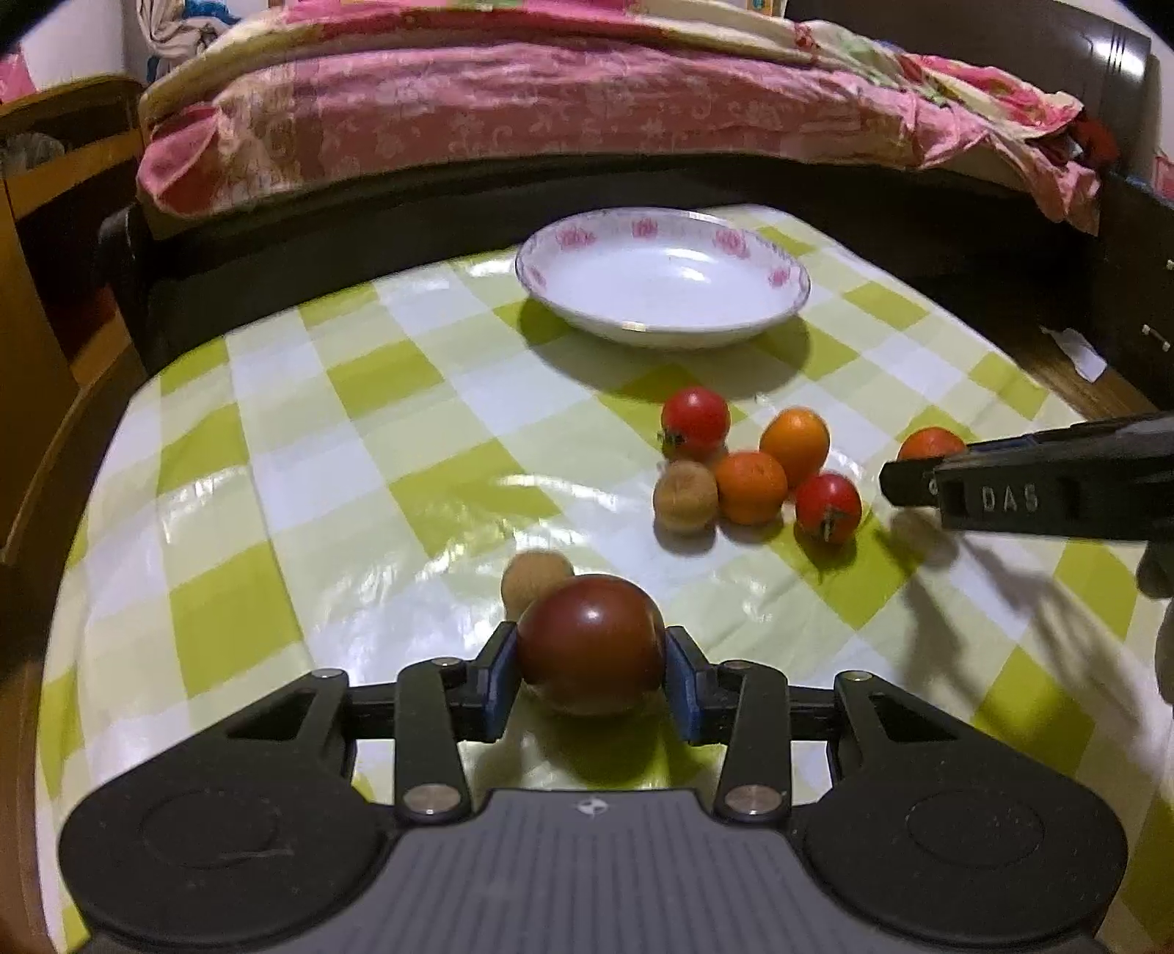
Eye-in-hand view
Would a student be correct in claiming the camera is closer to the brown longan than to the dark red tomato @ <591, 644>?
no

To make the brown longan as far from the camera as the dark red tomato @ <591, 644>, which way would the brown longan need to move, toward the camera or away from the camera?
toward the camera

